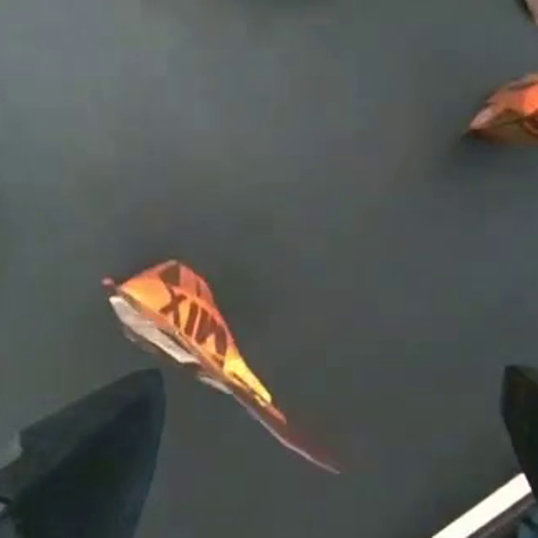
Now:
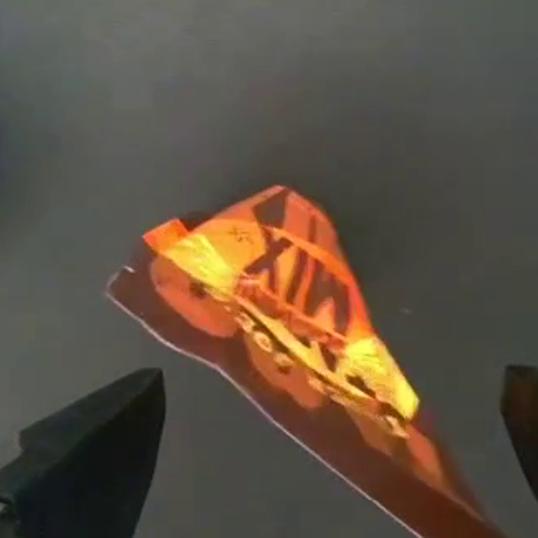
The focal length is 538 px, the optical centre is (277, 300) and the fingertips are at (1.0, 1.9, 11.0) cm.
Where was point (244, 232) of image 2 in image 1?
[156, 288]
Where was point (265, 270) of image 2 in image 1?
[171, 313]
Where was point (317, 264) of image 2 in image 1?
[203, 311]
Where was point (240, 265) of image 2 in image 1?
[156, 309]
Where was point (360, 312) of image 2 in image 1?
[231, 342]
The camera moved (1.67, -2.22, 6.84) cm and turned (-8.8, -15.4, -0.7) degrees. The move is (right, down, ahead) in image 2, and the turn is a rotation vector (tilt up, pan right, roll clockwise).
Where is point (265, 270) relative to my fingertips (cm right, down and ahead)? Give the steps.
Match in image 1: (171, 313)
Lens distortion: small
With the camera's turn undone = (171, 313) rotated by (8.8, 15.4, 0.7) degrees = (317, 230)
Shift in x = 317 - 265 = 52 px
Pixels from centre = 317 - 277 = 40 px
Depth = (focal length * move right - pixels from centre * move ahead) / shift = (538 * 1.67 - 40 * 6.84) / 52 = (898.46 - 273.6) / 52 = 624.86 / 52 = 12.0 cm
Right of the camera = (x - centre x) * depth / focal length = (265 - 277) * 12.0 / 538 = -0.3 cm
Down from the camera = (y - centre y) * depth / focal length = (270 - 300) * 12.0 / 538 = -0.7 cm
Offset = (right, down, depth) - fingertips = (-0.3, -0.7, 12.0) - (1.0, 1.9, 11.0) = (-1.3, -2.6, 1.0) cm
Would closing now pinch that exact spot? no
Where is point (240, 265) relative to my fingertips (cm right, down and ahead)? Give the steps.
Match in image 1: (156, 309)
Lens distortion: small
With the camera's turn undone = (156, 309) rotated by (8.8, 15.4, 0.7) degrees = (303, 226)
Shift in x = 303 - 240 = 63 px
Pixels from centre = 303 - 277 = 26 px
Depth = (focal length * move right - pixels from centre * move ahead) / shift = (538 * 1.67 - 26 * 6.84) / 63 = (898.46 - 177.84) / 63 = 720.62 / 63 = 11.4 cm
Right of the camera = (x - centre x) * depth / focal length = (240 - 277) * 11.4 / 538 = -0.8 cm
Down from the camera = (y - centre y) * depth / focal length = (265 - 300) * 11.4 / 538 = -0.7 cm
Offset = (right, down, depth) - fingertips = (-0.8, -0.7, 11.4) - (1.0, 1.9, 11.0) = (-1.8, -2.6, 0.4) cm
Would closing now pinch that exact spot? no
